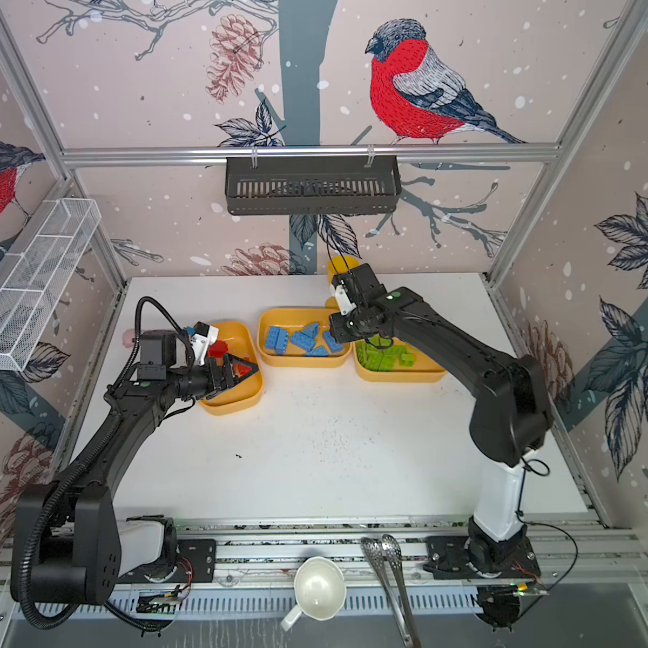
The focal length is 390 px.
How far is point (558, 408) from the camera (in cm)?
100.0
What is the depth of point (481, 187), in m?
1.063
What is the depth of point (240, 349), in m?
1.059
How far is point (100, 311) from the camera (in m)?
1.202
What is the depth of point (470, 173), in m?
1.038
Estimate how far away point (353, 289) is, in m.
0.746
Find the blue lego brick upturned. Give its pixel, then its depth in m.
(277, 337), 1.068 m
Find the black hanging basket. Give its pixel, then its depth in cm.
(370, 184), 97.9 cm
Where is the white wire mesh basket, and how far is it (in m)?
(47, 252), 0.872 m
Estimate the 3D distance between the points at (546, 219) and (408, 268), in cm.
39.1
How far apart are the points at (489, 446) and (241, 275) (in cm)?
91.2
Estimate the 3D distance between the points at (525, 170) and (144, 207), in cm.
102.6
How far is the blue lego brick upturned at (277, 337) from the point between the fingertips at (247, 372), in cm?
25.9
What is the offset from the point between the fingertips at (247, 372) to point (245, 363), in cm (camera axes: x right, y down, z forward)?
0.3, -2.7, -5.2
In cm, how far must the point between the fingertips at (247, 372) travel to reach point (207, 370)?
10.4
